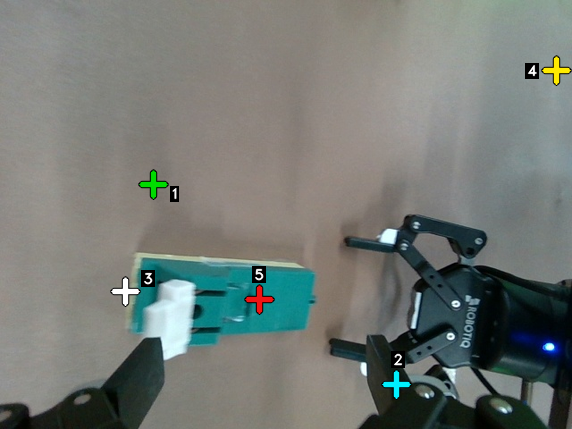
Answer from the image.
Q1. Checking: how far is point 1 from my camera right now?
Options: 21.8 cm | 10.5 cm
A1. 21.8 cm

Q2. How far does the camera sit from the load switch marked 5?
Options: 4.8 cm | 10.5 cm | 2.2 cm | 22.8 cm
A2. 22.8 cm

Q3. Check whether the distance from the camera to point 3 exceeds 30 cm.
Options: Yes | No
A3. No

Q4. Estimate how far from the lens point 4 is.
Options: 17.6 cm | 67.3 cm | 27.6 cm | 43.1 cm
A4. 43.1 cm

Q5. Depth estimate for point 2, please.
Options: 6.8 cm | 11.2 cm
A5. 11.2 cm

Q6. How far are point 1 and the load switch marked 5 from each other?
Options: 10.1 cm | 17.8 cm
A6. 10.1 cm

